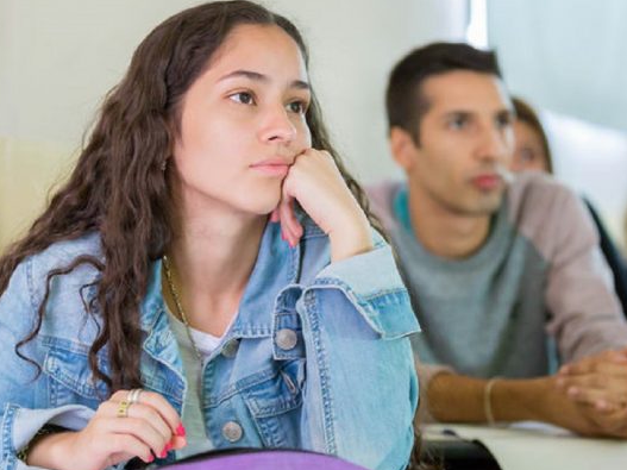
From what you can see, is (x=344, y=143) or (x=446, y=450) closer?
(x=446, y=450)

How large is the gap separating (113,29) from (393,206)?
2.88ft

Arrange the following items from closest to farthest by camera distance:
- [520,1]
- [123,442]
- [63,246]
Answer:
[123,442] → [63,246] → [520,1]

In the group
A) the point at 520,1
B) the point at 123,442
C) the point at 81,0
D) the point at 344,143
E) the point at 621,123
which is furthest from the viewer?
the point at 621,123

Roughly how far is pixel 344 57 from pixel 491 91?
36cm

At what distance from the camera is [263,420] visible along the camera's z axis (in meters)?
1.65

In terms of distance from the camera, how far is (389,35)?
3113mm

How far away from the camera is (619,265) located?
3.35 metres

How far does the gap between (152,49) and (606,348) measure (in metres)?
1.22

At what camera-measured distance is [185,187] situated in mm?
1742

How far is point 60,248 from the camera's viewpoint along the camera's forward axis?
1626 mm

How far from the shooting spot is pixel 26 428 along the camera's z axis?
4.75ft

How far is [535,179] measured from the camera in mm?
2812

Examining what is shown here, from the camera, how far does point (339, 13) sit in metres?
2.83

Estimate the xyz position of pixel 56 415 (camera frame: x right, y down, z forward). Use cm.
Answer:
(-31, 22, 151)

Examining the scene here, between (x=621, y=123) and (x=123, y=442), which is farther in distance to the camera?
(x=621, y=123)

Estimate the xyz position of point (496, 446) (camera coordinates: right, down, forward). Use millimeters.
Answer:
(280, 324, 1902)

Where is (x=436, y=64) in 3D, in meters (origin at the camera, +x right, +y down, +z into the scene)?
(0.28, -0.38, 2.80)

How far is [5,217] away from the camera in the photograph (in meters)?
1.97

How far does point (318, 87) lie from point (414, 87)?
28 cm

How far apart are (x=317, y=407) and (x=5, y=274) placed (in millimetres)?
440

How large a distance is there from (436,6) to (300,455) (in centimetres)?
228

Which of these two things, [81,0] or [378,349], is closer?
[378,349]
